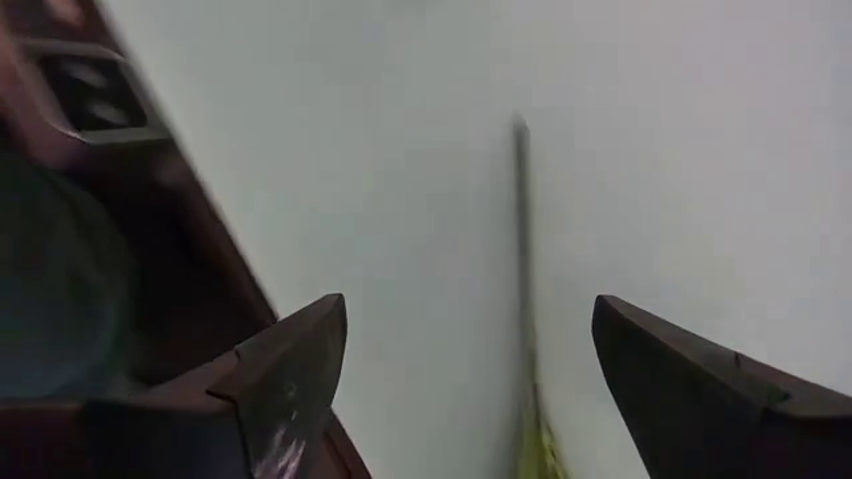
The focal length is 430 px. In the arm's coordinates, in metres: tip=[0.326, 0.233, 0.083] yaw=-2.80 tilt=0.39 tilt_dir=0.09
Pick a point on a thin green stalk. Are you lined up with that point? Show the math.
Thin green stalk: at (522, 268)
Going straight down, the gripper lands at: (526, 243)
Error right in the image ~ -0.001 m
Error up in the image ~ -0.011 m
Image right, in the arm's axes = (cos(yaw), sin(yaw)) = (cos(-2.80), sin(-2.80)) = (-0.942, -0.335)
Image up, in the arm's axes = (-sin(yaw), cos(yaw)) = (0.335, -0.942)
Move = error right * image right + error up * image up = -0.001 * (-0.942, -0.335) + (-0.011) * (0.335, -0.942) = (-0.003, 0.011) m
Goal = tip + move = (0.326, 0.233) + (-0.003, 0.011) = (0.323, 0.244) m
Length of the move = sqrt((-0.003)**2 + 0.011**2) = 0.011 m
Lined up (within 0.02 m)? 0.011 < 0.02, so yes
